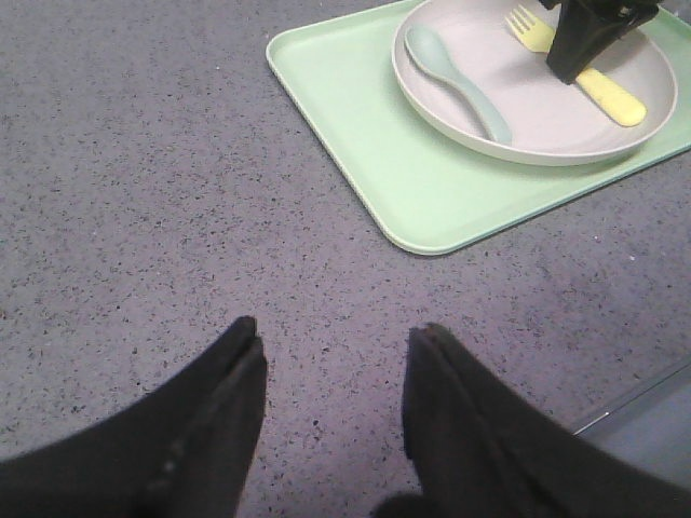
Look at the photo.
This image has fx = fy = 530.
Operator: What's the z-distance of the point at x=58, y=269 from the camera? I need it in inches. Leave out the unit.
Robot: 13.3
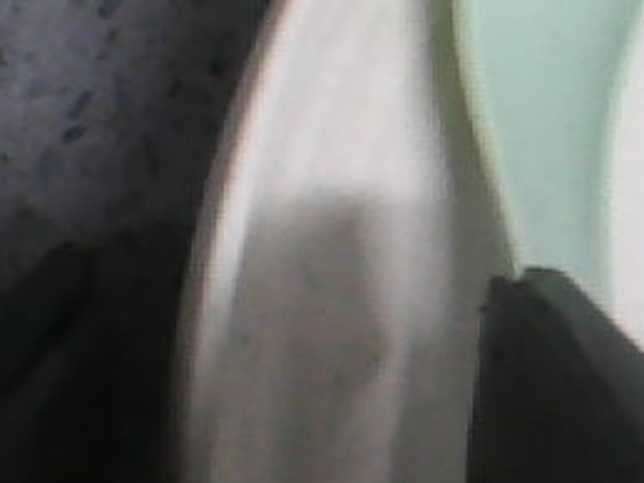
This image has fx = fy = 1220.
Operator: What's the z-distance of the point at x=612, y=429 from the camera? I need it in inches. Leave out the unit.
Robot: 3.6
